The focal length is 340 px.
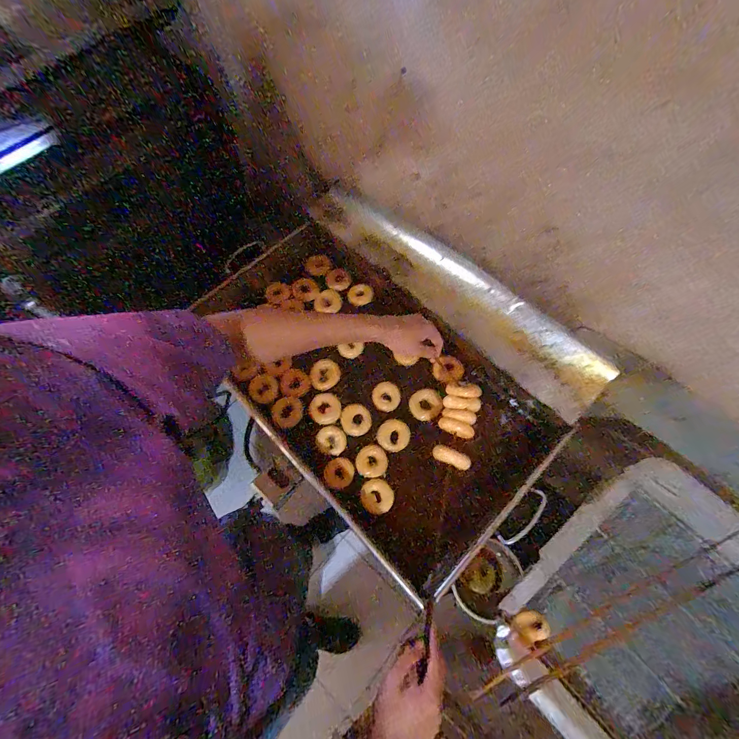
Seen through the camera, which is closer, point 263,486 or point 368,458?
point 368,458

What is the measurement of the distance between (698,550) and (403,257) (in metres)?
0.866

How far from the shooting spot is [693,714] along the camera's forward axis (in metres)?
0.593

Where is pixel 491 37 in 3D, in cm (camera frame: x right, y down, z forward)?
(16.4, -44.9, 46.4)

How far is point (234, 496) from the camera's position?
0.878 m

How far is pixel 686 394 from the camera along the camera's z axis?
66.0 centimetres

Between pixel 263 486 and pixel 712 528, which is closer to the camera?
pixel 712 528

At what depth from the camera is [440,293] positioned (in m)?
0.879

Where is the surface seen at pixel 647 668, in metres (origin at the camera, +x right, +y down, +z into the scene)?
(0.522, 0.561, 0.645)

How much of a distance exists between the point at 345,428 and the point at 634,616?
0.690 metres

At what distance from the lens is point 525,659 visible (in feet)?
1.903

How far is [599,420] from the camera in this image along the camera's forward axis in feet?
2.360

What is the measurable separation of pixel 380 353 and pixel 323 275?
280 mm

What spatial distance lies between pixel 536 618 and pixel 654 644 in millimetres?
223

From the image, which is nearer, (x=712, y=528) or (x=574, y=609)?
(x=712, y=528)

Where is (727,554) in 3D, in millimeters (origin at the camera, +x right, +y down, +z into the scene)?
(653, 337, 625)

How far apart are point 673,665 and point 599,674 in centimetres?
13.1

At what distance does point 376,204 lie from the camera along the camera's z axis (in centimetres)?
82.0

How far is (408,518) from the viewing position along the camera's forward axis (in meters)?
0.752

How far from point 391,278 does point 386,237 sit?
0.107 metres

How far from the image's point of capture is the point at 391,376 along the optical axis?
2.921 feet
